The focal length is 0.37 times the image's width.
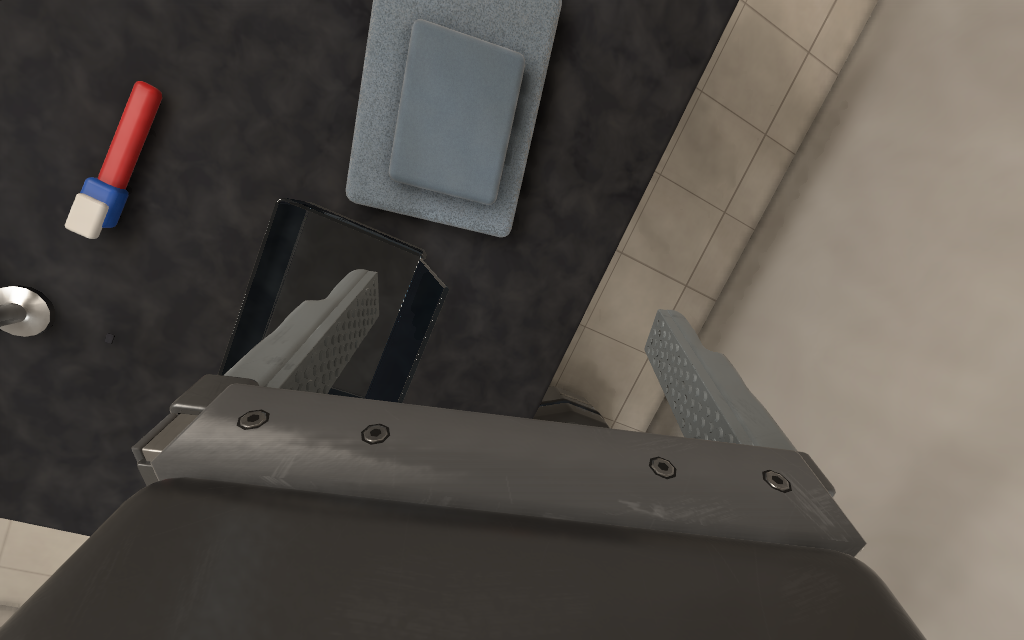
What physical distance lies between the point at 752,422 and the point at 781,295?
1.46 m

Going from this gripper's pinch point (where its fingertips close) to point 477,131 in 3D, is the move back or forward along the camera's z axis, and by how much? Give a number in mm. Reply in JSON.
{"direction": "forward", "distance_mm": 375}

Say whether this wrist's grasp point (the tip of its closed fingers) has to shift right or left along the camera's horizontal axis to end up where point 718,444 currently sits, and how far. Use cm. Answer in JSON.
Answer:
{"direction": "right", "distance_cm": 3.8}

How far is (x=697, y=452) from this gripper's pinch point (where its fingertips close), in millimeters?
99

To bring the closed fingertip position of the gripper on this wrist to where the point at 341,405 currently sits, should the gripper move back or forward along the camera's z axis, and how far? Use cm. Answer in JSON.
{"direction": "back", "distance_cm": 9.0}

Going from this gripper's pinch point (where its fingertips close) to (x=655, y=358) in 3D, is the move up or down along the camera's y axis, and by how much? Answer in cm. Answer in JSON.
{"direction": "down", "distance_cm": 1.8}

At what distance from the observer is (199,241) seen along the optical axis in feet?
1.82

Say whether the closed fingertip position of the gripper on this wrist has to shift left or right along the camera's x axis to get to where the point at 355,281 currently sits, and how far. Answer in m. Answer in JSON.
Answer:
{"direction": "left", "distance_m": 0.058}

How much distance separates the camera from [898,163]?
44.32 inches

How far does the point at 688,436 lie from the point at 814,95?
1.89 m

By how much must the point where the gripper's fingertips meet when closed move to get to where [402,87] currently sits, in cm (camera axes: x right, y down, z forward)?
(-14.3, -29.6, 35.6)

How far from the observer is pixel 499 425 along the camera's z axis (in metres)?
0.07

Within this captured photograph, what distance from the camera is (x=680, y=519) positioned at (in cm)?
6.2

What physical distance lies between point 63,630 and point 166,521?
0.040 feet

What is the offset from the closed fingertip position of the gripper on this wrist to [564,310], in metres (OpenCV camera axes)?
(0.086, -0.013, 0.510)

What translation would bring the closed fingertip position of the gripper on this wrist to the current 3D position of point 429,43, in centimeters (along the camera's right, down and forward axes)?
(-10.5, -34.4, 34.2)

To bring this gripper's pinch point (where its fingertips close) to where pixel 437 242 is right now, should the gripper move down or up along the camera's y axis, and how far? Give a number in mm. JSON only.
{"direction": "up", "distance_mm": 114}

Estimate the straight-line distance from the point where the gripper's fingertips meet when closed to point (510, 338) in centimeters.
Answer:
50.6

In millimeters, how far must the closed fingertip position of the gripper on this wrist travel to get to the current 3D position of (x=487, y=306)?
487

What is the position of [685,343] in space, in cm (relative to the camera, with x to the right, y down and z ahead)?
(6.0, 0.8, 13.8)
